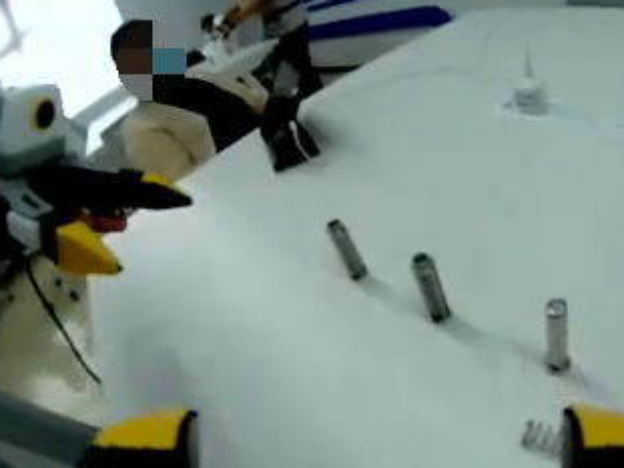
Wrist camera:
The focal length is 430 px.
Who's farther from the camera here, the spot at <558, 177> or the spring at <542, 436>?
spot at <558, 177>

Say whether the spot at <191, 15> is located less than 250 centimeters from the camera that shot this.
Nope.

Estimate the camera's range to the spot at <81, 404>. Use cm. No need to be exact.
162

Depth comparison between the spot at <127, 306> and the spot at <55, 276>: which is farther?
spot at <55, 276>

